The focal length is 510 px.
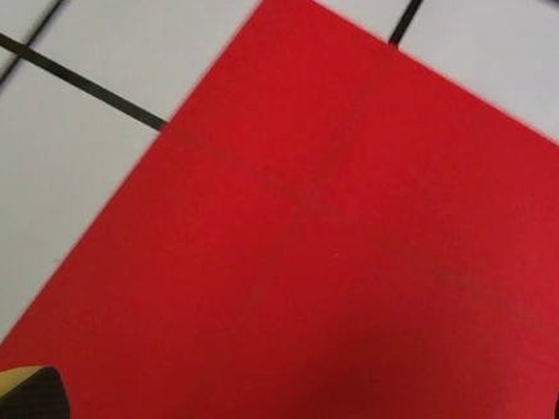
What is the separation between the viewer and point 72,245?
0.149m

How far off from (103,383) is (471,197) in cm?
11.6

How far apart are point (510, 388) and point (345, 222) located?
0.212 feet

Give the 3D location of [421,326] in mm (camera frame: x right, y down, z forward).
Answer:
(40, 33, 141)

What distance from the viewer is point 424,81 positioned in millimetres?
157

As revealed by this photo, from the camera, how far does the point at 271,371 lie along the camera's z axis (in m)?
0.139

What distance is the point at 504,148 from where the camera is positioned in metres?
0.151

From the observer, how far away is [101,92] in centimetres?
15.9

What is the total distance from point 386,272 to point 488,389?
4.2 centimetres

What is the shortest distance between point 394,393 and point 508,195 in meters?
0.067

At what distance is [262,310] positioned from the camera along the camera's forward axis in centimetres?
14.3

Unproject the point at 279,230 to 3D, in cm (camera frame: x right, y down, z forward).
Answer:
(0.0, 0.6, 14.8)

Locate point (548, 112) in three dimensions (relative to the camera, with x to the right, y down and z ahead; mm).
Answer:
(83, -30, 154)

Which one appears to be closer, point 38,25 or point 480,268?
point 480,268

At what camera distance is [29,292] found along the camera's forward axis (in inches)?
5.76

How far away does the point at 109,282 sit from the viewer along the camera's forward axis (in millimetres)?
146

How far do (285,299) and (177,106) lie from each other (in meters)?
0.067

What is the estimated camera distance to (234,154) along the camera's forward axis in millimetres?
153

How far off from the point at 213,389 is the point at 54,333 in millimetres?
47
